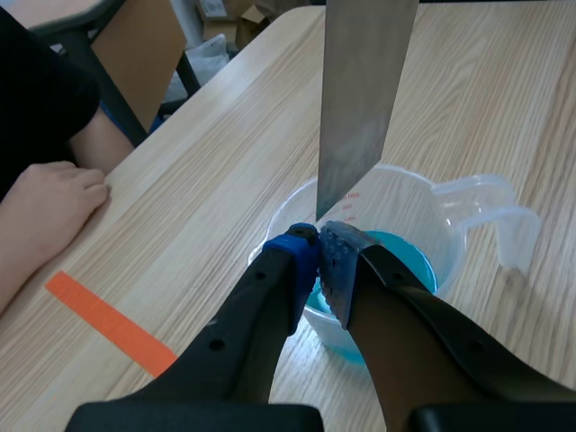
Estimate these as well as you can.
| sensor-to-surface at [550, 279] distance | 21.7 centimetres |
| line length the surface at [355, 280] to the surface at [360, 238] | 1.5 centimetres |
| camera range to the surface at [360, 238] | 11.2 centimetres |
